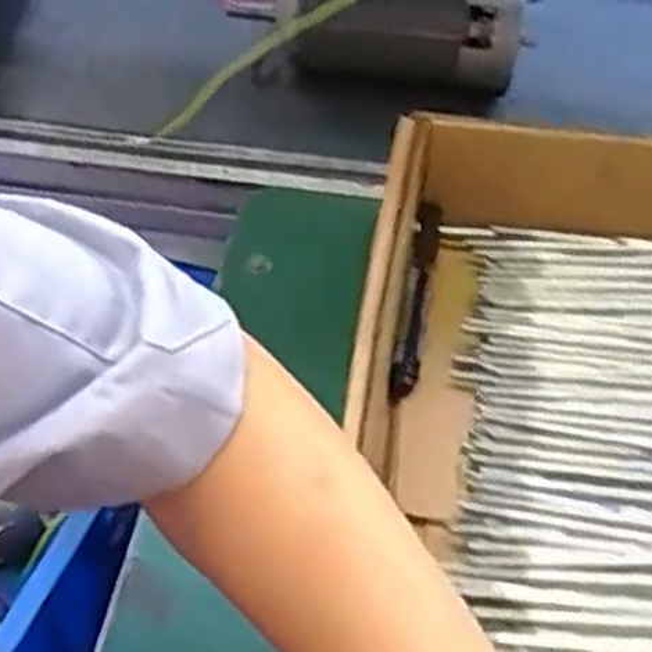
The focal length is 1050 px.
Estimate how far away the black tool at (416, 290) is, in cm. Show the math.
Edges: (432, 202), (399, 401)
True span parallel to the image plane ≈ 11.8 cm
Apparent span = √((432 − 399)² + (401 − 202)²) = 202 px
Depth = focal length × true span ÷ apparent span = 1050 × 11.8 ÷ 202 = 61.3 cm
